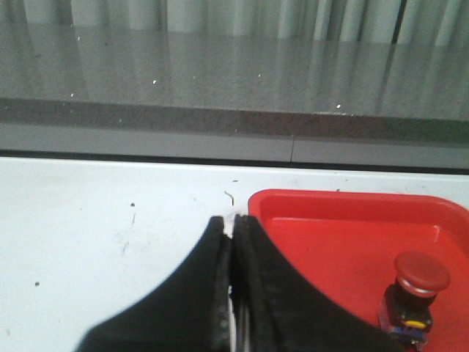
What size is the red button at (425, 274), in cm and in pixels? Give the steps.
True size ~ 3.6 cm
Opposite edges: (397, 274), (448, 274)
Size in pixels = 448 - 397 = 51 px
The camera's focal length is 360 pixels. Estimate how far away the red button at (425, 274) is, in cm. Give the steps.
Depth = focal length * true size / size in pixels = 360 * 3.6 / 51 = 25.4 cm
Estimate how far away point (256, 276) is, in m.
0.082
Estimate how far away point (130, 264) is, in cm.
36.5
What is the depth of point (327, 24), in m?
1.108
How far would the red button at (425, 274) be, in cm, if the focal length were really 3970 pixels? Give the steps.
Depth = focal length * true size / size in pixels = 3970 * 3.6 / 51 = 280.2 cm
